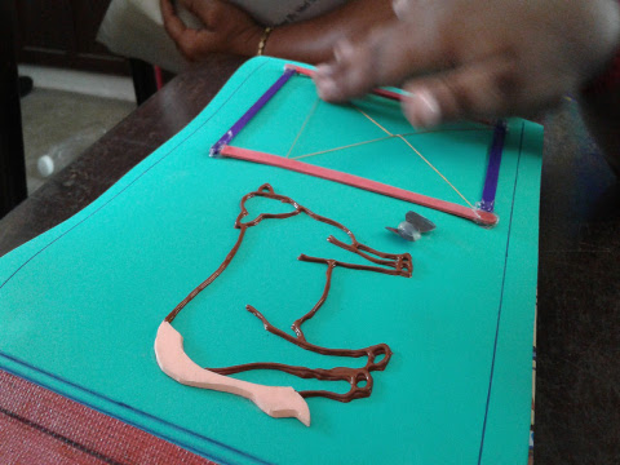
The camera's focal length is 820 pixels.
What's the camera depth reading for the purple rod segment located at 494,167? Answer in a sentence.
The purple rod segment located at 494,167 lies at roughly 36.6 cm from the camera.
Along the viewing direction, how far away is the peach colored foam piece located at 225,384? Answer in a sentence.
The peach colored foam piece located at 225,384 is at a depth of 26.3 cm.
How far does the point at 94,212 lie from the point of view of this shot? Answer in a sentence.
The distance from the camera to the point at 94,212 is 31.2 cm.
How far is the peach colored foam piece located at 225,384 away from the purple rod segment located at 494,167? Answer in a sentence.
The peach colored foam piece located at 225,384 and the purple rod segment located at 494,167 are 16.9 cm apart.
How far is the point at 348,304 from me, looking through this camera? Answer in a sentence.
The range from the camera to the point at 348,304 is 29.4 cm.
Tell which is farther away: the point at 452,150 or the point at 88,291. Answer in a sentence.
From the camera's viewpoint, the farther of the point at 452,150 and the point at 88,291 is the point at 452,150.
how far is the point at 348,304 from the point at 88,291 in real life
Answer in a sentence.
The straight-line distance between the point at 88,291 and the point at 348,304 is 9.1 cm.
